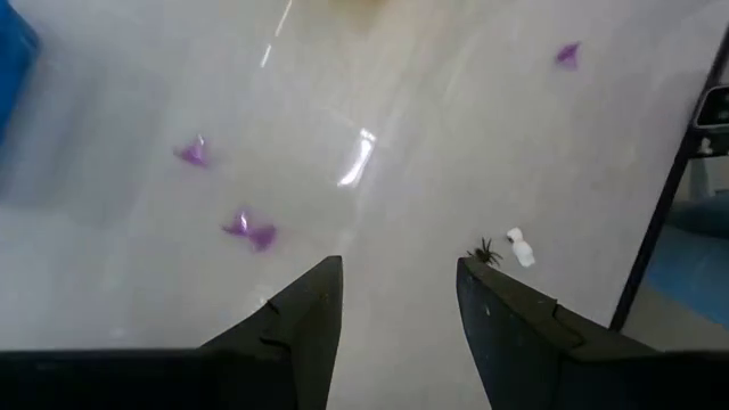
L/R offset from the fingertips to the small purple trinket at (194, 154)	13.9 centimeters left.
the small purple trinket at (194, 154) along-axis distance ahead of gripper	17.2 centimeters.
